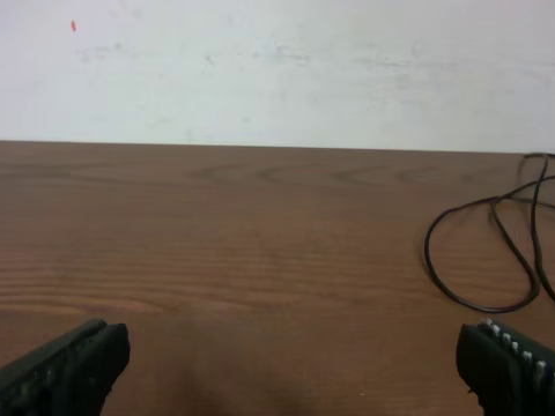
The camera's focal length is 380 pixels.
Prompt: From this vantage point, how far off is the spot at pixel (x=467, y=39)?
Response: The depth is 55.0 cm.

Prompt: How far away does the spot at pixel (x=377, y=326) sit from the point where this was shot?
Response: About 31.0 cm.

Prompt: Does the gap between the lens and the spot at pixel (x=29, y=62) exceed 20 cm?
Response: yes

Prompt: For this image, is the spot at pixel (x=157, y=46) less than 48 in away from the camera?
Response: yes

